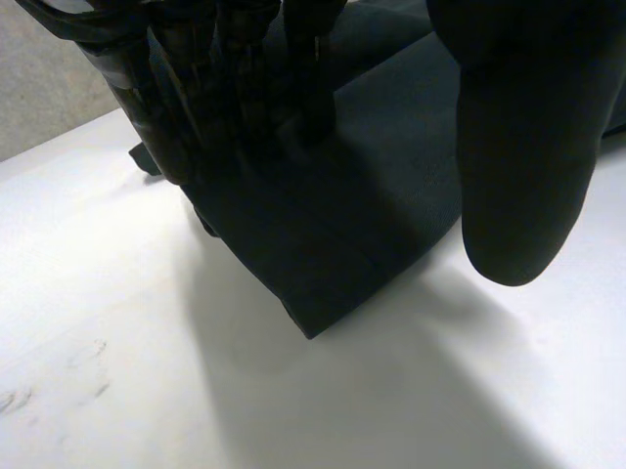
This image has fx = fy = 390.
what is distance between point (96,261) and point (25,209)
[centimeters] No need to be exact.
Estimated: 17 cm.

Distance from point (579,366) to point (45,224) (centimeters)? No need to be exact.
It comes to 47 cm.

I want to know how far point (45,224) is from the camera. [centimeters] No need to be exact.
40 cm from the camera.

